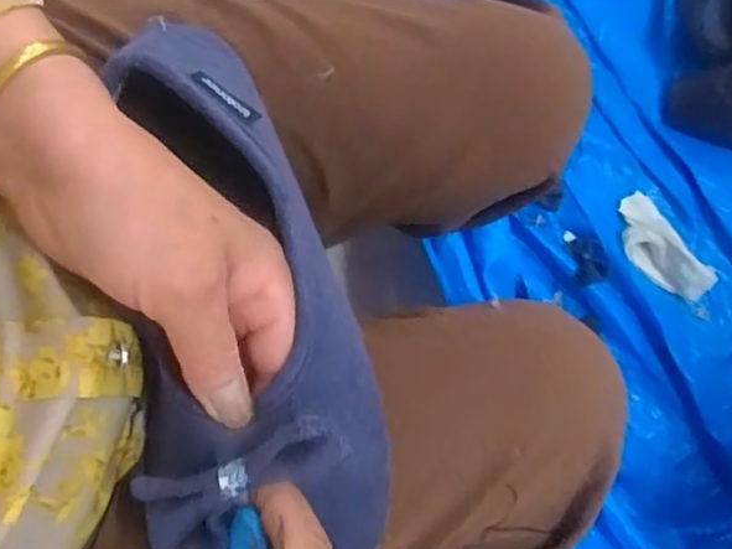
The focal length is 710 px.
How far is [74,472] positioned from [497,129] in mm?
236

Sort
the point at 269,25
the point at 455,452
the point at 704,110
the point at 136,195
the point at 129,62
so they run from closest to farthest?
the point at 136,195 → the point at 129,62 → the point at 455,452 → the point at 269,25 → the point at 704,110

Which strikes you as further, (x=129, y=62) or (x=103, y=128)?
(x=129, y=62)

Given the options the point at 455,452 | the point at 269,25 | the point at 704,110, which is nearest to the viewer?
the point at 455,452

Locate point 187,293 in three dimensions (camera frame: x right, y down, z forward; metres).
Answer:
(-0.058, 0.006, 0.232)

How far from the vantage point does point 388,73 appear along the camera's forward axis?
1.104 feet

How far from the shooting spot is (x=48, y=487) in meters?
0.27

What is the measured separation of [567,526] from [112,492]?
0.722ft

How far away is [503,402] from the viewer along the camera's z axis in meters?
0.32

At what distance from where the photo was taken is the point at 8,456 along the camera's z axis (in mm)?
256

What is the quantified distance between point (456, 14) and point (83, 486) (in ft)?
0.89

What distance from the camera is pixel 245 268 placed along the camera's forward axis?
0.25 meters

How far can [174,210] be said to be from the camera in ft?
0.77

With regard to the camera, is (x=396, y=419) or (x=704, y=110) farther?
(x=704, y=110)

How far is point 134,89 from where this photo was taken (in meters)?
0.27

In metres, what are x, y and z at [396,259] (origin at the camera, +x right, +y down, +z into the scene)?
(0.028, -0.014, 0.649)

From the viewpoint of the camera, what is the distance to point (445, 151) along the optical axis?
13.60 inches

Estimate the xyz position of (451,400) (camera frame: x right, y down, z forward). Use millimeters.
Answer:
(38, 56, 320)

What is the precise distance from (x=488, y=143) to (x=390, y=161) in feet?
0.16

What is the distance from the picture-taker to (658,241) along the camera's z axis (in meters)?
0.79

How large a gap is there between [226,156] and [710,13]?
0.74 metres

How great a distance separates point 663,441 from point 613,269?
0.19 meters

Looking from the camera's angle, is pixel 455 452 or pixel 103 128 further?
pixel 455 452
